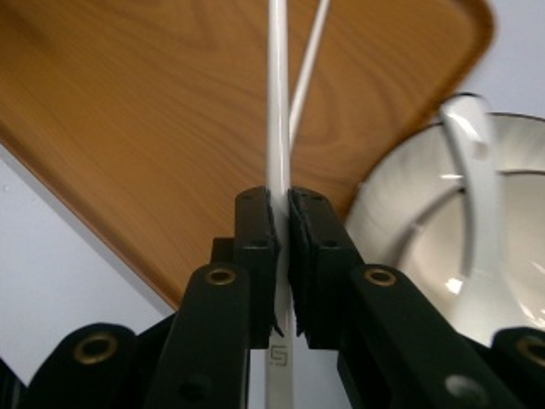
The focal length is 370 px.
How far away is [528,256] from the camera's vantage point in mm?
180

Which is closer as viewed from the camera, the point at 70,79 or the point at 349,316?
the point at 349,316

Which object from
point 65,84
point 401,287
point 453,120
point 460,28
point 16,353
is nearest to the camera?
point 401,287

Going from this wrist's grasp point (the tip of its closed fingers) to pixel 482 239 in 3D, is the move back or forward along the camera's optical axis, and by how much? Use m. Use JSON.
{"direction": "forward", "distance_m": 0.030}

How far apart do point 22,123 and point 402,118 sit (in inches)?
8.72

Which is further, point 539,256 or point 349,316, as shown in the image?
point 539,256

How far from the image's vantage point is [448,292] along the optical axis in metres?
0.155

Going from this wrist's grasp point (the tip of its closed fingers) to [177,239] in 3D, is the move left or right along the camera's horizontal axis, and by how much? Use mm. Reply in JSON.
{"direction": "left", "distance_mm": 51}

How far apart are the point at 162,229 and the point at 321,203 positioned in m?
0.126

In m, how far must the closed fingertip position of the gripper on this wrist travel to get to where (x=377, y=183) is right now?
0.092

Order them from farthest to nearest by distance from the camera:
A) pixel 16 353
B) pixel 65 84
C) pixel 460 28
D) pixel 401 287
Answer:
pixel 460 28, pixel 65 84, pixel 16 353, pixel 401 287

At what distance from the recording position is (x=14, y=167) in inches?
7.77

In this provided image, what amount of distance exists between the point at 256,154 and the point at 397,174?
0.076 metres

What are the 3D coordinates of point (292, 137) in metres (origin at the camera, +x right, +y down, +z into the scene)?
(0.011, -0.039, 0.214)

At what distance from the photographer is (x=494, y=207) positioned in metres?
0.140

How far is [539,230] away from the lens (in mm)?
170

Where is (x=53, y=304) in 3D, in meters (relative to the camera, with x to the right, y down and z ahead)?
(-0.113, 0.051, 0.182)

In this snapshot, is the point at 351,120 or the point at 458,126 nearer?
the point at 458,126

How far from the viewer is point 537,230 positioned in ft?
0.559

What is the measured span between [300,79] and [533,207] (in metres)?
0.135

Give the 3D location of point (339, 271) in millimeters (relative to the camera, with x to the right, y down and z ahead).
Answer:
(13, 13, 75)

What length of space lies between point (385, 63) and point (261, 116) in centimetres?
8.6

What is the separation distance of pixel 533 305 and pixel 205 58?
0.217 metres

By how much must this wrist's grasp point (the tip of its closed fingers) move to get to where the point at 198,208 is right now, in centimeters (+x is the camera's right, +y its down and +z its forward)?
(-4.1, -0.4, 8.7)

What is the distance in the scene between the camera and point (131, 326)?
18.3 centimetres

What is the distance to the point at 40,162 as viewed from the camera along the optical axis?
0.198 meters

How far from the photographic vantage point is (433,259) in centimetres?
15.7
